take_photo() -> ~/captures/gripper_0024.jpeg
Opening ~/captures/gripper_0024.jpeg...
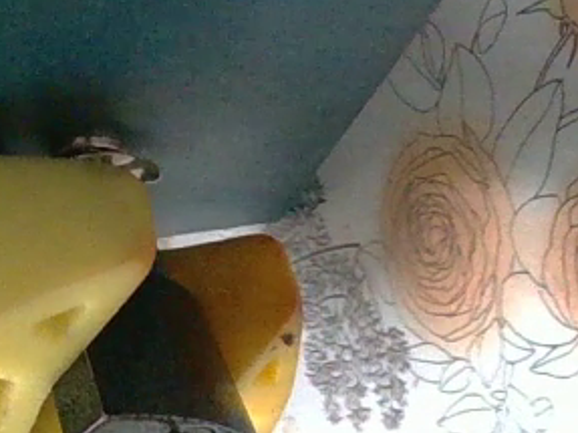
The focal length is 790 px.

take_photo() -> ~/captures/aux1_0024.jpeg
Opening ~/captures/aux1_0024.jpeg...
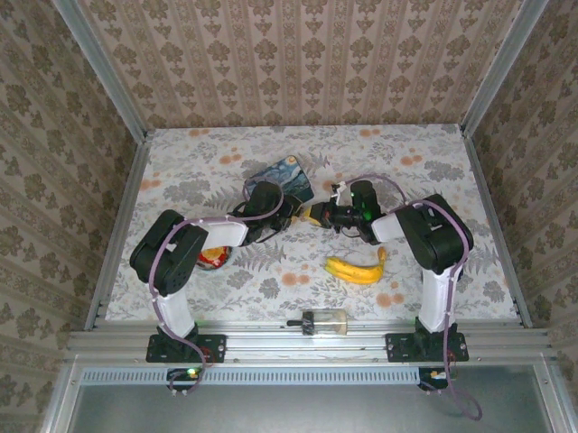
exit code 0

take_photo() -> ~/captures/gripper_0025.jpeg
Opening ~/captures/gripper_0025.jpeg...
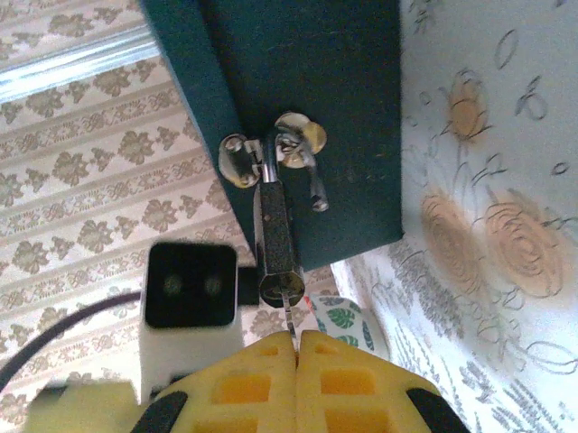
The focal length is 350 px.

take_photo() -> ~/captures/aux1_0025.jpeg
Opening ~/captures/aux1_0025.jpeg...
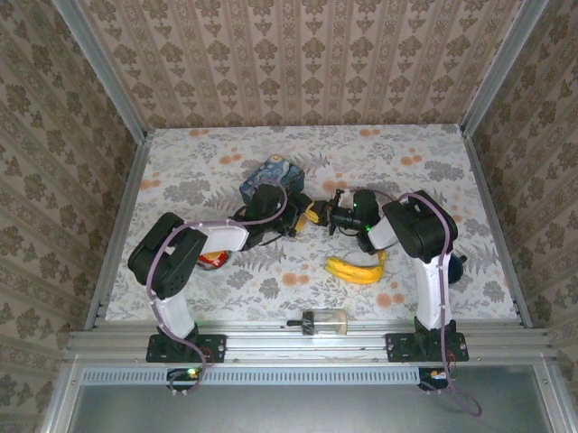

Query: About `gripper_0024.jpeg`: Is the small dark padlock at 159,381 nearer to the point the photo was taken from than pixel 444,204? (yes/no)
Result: yes
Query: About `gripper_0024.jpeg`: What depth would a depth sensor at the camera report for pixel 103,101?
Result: roughly 3.8 inches
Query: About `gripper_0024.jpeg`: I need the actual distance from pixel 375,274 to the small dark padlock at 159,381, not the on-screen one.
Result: roughly 3.4 inches
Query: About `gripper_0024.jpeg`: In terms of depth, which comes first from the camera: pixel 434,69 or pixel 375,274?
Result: pixel 434,69
